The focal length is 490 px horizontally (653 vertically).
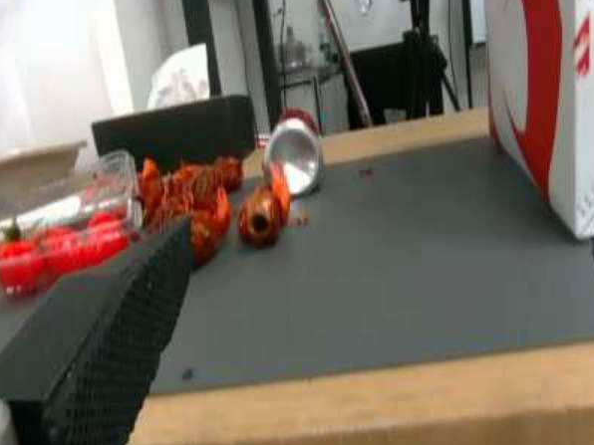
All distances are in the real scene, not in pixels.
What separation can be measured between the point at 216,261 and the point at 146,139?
1.531 ft

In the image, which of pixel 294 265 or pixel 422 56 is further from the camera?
pixel 422 56

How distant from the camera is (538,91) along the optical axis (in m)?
0.28

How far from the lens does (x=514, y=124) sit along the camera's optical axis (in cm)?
32.9

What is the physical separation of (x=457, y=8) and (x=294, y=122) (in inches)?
87.06

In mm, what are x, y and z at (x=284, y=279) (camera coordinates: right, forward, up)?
(-7, 289, -25)

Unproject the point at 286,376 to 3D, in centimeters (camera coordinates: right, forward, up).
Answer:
(-0.4, 19.6, -4.6)

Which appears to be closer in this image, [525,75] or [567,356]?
[567,356]

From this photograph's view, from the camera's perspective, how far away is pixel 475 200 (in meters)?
0.34

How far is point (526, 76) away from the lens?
0.29 metres

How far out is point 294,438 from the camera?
0.534ft

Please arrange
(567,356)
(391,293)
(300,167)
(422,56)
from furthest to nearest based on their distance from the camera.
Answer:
(422,56) > (300,167) > (391,293) > (567,356)

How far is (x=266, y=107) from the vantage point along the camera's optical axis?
1492 millimetres

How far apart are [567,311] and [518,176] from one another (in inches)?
7.88

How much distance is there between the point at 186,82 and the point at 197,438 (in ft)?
2.15

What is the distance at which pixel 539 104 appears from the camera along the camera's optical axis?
0.28m

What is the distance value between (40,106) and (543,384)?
89.8cm

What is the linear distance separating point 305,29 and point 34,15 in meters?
1.93

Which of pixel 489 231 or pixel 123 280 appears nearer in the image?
pixel 123 280

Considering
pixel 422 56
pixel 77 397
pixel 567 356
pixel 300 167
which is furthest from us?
pixel 422 56

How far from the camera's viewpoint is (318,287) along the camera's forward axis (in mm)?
266

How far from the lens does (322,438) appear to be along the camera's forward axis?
0.16 meters

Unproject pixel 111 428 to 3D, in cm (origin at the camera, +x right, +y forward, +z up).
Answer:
(-3.1, 8.6, -2.6)
